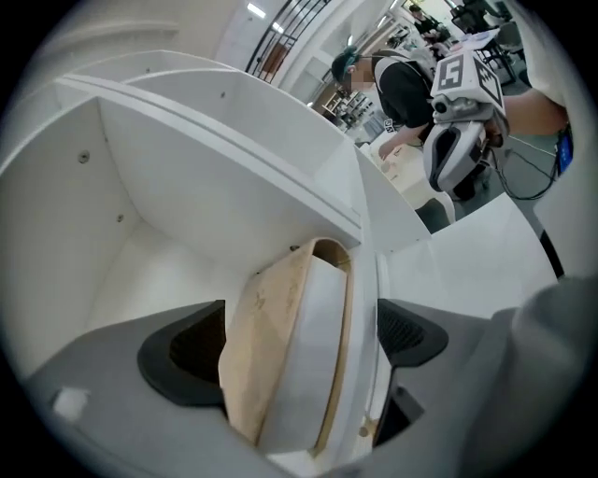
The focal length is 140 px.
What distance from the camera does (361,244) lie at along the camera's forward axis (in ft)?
0.400

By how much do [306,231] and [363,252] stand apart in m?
0.053

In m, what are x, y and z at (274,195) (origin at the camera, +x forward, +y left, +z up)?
(0.100, 0.019, 0.030)

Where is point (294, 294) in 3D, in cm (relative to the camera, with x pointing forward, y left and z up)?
(9.0, 0.4, -3.9)

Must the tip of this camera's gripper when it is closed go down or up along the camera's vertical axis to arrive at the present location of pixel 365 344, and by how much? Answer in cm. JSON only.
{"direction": "down", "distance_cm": 3.1}

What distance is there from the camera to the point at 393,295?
505mm

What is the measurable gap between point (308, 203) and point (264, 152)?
0.051 m

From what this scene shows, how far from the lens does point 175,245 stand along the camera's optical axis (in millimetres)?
214

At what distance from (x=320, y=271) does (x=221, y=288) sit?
22.6 cm

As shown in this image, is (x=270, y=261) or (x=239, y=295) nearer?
(x=270, y=261)

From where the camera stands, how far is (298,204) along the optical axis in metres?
0.103

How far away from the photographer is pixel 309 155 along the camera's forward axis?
1.078 feet

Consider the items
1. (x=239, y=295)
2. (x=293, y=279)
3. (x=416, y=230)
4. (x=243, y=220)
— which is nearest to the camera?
(x=293, y=279)

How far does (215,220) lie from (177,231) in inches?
4.39

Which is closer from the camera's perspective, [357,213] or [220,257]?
[357,213]

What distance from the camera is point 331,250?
4.95 inches

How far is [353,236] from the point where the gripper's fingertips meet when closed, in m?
0.066

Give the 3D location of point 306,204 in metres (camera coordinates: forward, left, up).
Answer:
(0.101, -0.005, 0.023)

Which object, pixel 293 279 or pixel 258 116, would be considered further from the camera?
pixel 258 116

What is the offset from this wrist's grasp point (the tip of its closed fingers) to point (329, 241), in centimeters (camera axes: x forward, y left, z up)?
(0.6, -1.6, 4.9)

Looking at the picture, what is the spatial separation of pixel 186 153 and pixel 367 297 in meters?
0.178

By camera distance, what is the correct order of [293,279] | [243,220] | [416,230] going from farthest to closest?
[416,230], [243,220], [293,279]

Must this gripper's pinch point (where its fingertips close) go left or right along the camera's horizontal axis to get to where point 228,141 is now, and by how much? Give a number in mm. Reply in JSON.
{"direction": "left", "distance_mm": 58}

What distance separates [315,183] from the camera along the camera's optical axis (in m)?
0.115

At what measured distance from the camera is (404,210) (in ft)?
1.324

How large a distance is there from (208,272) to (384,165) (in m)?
1.124

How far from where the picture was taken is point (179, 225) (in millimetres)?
164
